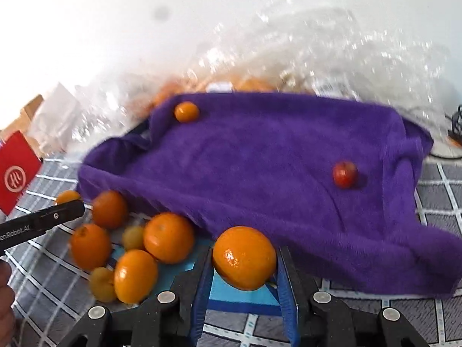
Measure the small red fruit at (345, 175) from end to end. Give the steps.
Physical size ≈ 2.3 cm
Edge pixels: (345, 161), (345, 189)
Apparent size = 189 - 161 = 28 px
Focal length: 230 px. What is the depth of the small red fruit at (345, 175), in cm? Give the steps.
Distance = focal length × physical size / apparent size = 230 × 2.3 / 28 = 18.9 cm
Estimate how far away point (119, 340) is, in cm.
6.1
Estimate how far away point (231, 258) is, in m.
0.103
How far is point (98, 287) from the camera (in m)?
0.141
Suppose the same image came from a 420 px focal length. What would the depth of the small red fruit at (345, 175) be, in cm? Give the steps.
Distance = focal length × physical size / apparent size = 420 × 2.3 / 28 = 34.5 cm
